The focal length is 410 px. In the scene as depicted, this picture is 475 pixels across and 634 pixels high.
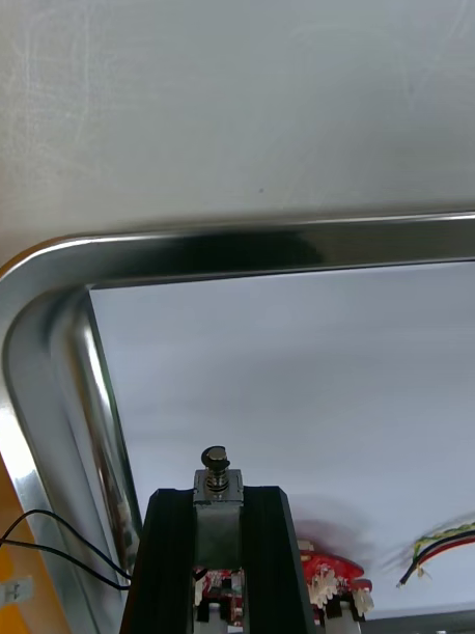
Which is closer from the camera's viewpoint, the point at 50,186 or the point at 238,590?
the point at 50,186

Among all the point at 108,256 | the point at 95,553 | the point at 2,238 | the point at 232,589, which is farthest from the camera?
the point at 232,589

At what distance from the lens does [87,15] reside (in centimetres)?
9.8

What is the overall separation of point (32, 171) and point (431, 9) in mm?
115

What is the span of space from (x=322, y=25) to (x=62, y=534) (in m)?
0.175

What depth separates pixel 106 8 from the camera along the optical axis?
0.098 meters

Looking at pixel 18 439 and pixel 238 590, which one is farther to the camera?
pixel 238 590

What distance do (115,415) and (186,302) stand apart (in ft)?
0.172

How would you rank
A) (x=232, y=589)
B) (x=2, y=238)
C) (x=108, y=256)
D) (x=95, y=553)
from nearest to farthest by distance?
(x=108, y=256)
(x=2, y=238)
(x=95, y=553)
(x=232, y=589)

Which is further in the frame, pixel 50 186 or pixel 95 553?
pixel 95 553

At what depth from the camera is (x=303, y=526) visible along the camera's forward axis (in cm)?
18.8

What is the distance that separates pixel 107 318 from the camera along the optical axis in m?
0.131

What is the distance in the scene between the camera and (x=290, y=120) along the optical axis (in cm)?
11.3

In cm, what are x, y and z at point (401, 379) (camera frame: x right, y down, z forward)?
(6.1, 2.3, 15.4)

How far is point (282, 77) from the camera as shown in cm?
10.8

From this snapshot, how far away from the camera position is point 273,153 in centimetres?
11.7

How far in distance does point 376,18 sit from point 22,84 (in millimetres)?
94

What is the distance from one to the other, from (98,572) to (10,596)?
0.054 metres

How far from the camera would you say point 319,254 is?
0.327ft

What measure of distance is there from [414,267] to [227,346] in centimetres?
6.6

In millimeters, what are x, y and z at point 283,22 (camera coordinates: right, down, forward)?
(12, -76, 103)

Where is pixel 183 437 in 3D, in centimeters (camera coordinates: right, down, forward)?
(-2.1, 4.6, 15.7)

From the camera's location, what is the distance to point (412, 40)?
0.107 metres
